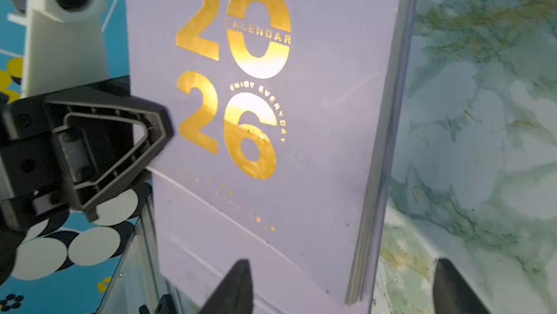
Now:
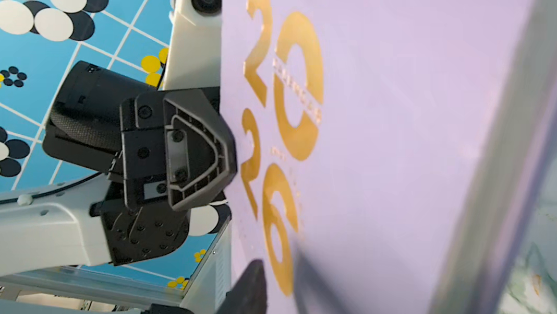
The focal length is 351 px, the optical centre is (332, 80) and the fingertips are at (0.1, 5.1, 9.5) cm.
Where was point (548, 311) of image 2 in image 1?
[425, 212]
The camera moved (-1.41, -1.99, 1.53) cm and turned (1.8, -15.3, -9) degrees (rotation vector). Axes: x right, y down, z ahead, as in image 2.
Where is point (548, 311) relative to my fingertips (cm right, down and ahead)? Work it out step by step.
Same point in image 1: (425, 212)
Lens distortion: small, but non-square pixels can throw off triangulation
Depth ~ 21.9 cm
Right of the camera ~ 13.5 cm
Down from the camera ~ 13.5 cm
From the fingertips = (right, down, depth) - fingertips = (13.5, 13.5, 21.9) - (0.1, 5.1, 9.5) = (13.4, 8.4, 12.4) cm
If I closed now, would that point be between the fingertips? no
